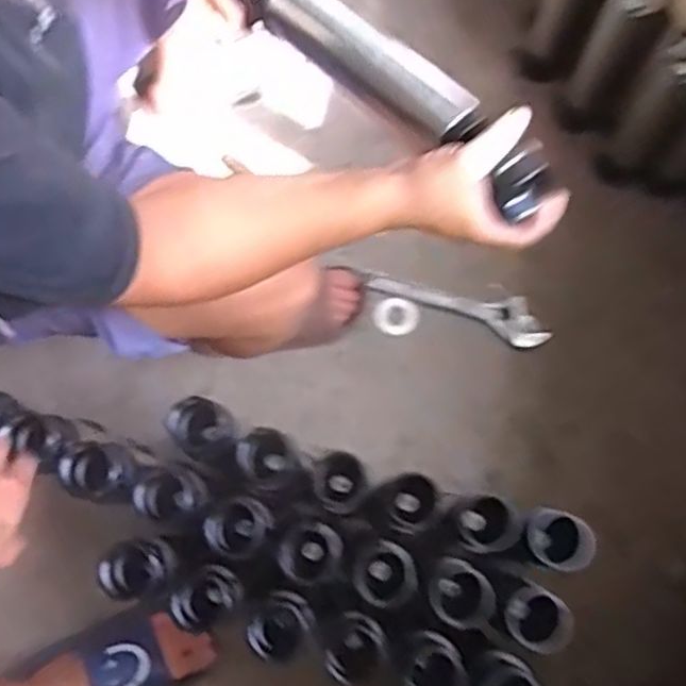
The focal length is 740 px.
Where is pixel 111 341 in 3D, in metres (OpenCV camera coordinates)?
(-0.224, -0.001, 0.720)

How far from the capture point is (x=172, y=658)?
1.02 m

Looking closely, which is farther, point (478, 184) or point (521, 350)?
point (521, 350)

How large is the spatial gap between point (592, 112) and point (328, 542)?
2.677 ft

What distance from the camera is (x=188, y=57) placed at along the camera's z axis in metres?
1.17

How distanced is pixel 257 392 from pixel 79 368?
26.6 centimetres

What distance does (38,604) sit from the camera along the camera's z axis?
1136 mm

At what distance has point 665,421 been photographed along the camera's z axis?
109.1 cm

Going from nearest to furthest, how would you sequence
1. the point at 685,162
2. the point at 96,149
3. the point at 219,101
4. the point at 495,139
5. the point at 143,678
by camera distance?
the point at 495,139
the point at 96,149
the point at 143,678
the point at 685,162
the point at 219,101

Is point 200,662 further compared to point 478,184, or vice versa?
point 200,662

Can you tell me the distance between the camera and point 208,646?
3.372 ft

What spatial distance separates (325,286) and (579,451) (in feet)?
1.57

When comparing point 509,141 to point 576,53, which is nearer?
point 509,141

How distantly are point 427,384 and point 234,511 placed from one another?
44.1 centimetres

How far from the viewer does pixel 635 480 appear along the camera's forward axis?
1100mm

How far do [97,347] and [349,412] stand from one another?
394mm

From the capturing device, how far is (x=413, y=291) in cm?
116.3

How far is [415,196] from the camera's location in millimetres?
559

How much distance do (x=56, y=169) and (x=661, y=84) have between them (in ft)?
2.68

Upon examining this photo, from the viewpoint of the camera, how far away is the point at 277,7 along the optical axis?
69.9 centimetres

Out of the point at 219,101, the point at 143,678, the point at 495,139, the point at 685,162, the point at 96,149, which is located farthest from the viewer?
the point at 219,101

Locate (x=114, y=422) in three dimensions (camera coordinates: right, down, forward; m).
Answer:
(-0.331, 0.116, 1.079)

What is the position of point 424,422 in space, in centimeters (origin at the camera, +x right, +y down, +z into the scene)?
(12.6, 12.3, 113.7)
